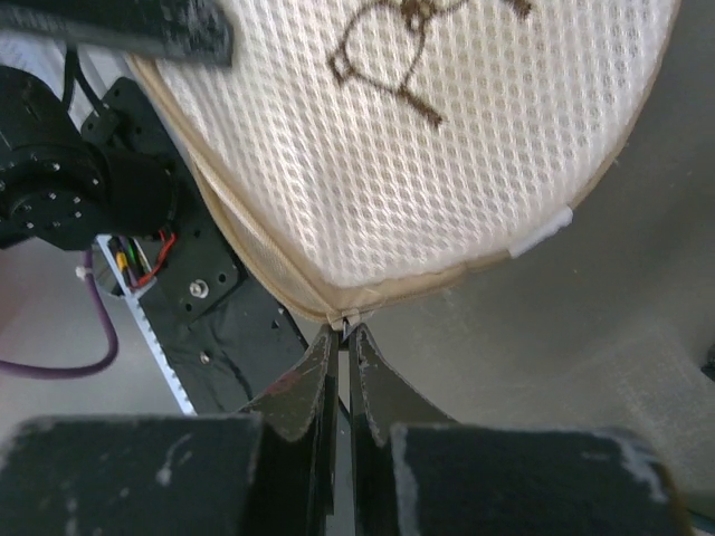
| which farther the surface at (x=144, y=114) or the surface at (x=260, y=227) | The surface at (x=144, y=114) |
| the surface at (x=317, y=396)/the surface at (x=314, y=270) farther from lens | The surface at (x=314, y=270) |
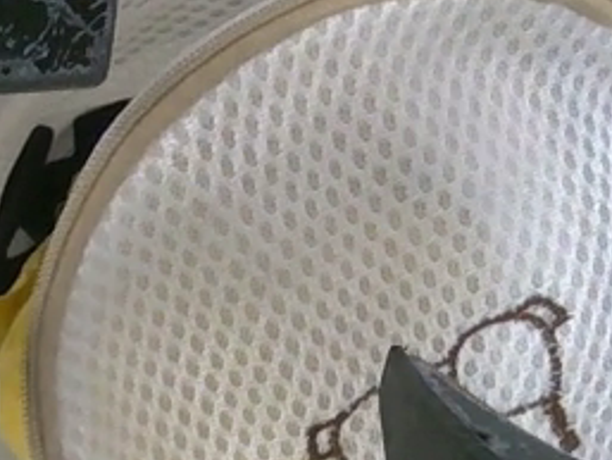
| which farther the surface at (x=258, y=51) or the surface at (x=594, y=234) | The surface at (x=594, y=234) |
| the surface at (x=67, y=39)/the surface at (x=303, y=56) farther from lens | The surface at (x=303, y=56) |
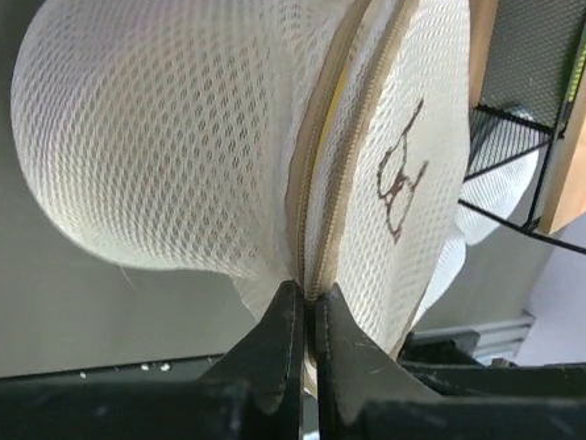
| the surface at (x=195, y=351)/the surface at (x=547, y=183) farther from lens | The surface at (x=195, y=351) |
